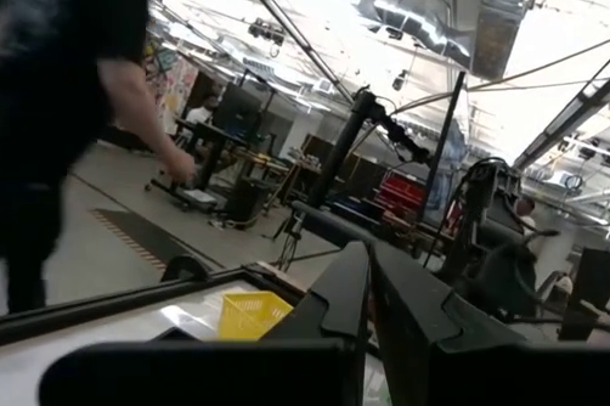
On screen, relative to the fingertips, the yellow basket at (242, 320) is lower.
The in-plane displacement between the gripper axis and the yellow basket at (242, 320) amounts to 13.1 centimetres left and 27.8 centimetres down.
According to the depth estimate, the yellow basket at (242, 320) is 51.2 centimetres from the camera.
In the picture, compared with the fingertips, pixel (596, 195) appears higher.
